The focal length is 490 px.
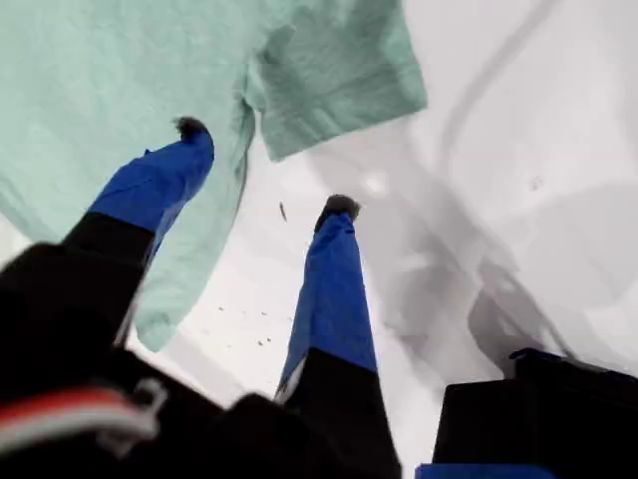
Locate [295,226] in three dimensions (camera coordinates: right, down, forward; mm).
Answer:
(-12, -8, 281)

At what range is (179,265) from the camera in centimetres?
32.5

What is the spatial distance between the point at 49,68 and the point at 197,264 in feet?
0.47

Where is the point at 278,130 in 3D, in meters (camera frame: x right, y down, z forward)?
(-0.018, -0.054, 0.243)

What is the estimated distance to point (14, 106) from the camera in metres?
0.32

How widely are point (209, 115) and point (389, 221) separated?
10.9 centimetres

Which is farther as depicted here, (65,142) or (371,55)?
(65,142)

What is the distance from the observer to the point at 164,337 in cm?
37.2

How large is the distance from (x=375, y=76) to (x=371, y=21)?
0.02 meters

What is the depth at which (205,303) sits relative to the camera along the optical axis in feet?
1.12

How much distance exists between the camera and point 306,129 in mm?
239

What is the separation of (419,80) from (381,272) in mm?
108

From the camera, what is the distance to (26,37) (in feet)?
0.94

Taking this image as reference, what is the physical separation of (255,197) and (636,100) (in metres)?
0.18

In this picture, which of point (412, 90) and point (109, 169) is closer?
point (412, 90)

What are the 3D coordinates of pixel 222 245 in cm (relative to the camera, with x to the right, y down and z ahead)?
(-5.8, 0.4, 30.6)

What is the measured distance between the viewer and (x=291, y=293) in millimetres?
307

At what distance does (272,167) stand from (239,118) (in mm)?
33

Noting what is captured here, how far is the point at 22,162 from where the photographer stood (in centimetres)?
33.9

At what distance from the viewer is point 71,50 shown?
0.906 ft
